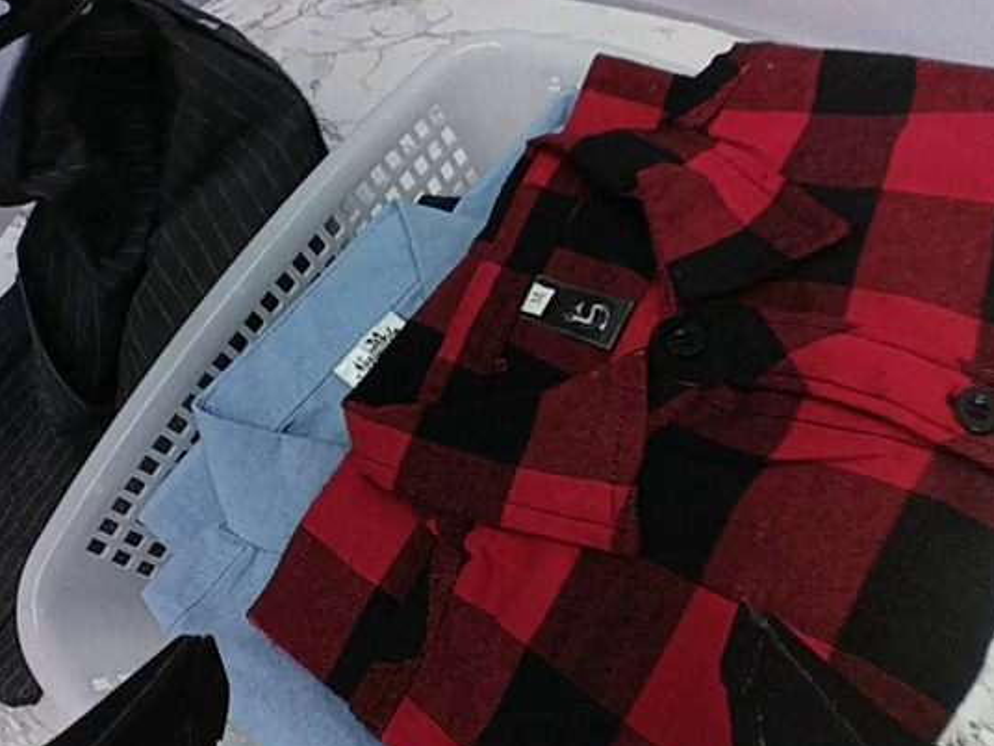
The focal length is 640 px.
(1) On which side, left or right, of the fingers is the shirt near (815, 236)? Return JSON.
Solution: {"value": "right"}
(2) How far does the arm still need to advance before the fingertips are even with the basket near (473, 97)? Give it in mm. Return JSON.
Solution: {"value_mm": 241}
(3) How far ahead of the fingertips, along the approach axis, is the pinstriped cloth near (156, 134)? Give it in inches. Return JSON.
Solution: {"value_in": 9.7}
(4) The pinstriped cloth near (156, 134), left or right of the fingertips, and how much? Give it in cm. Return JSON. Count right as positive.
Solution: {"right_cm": -15.2}
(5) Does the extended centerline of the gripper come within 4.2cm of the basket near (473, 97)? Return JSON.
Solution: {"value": false}
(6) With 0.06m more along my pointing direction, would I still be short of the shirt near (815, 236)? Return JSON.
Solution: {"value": true}
